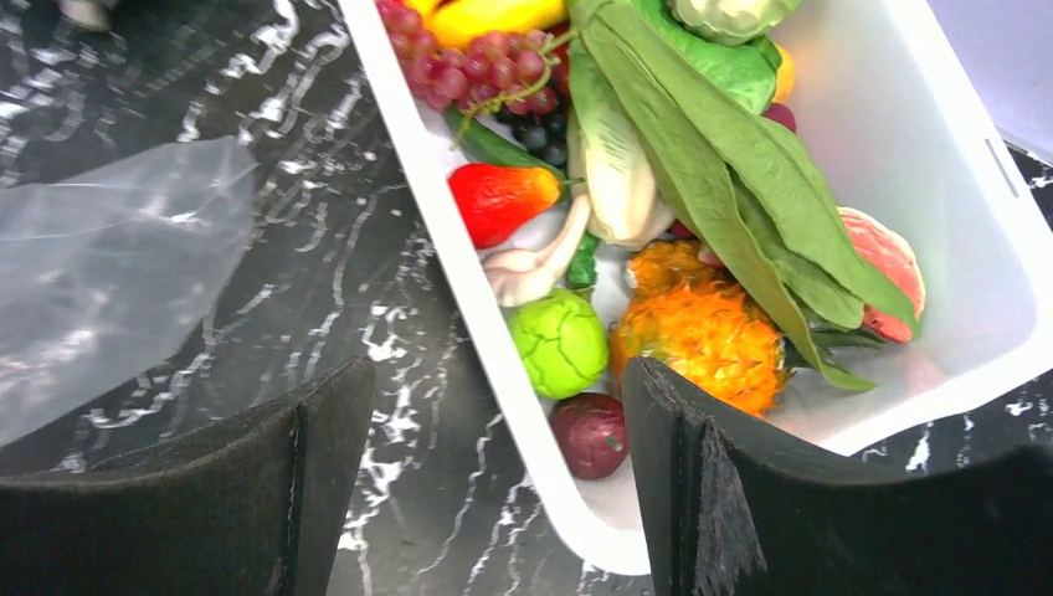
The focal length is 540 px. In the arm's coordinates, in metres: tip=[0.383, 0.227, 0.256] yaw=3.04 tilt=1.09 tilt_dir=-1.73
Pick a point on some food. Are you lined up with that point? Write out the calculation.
Food: at (586, 419)
Going straight down, the gripper lands at: (473, 398)
Offset right in the image ≈ 0.068 m
Offset up in the image ≈ -0.015 m
Image right, in the arm's axes = (cos(yaw), sin(yaw)) = (cos(3.04), sin(3.04)) = (-0.995, 0.101)
Image up, in the arm's axes = (-sin(yaw), cos(yaw)) = (-0.101, -0.995)
Move = offset right * image right + offset up * image up = 0.068 * (-0.995, 0.101) + (-0.015) * (-0.101, -0.995) = (-0.066, 0.022) m
New position = tip + move = (0.383, 0.227) + (-0.066, 0.022) = (0.317, 0.249) m
Length of the move = sqrt((-0.066)^2 + 0.022^2) = 0.070 m
Lined up (within 0.02 m)? 0.070 >= 0.02, so no
